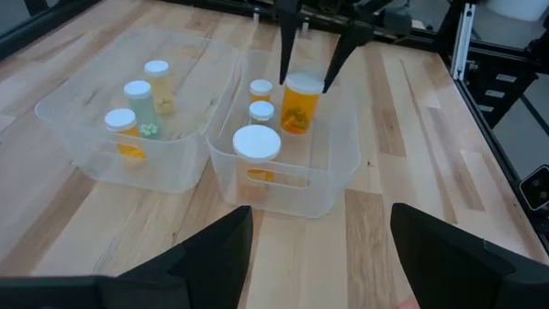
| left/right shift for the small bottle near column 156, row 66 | 6.7 in left |
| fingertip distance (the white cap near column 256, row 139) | 7.2 in |
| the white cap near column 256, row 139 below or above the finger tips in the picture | above |
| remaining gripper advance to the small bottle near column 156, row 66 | 10.6 in |
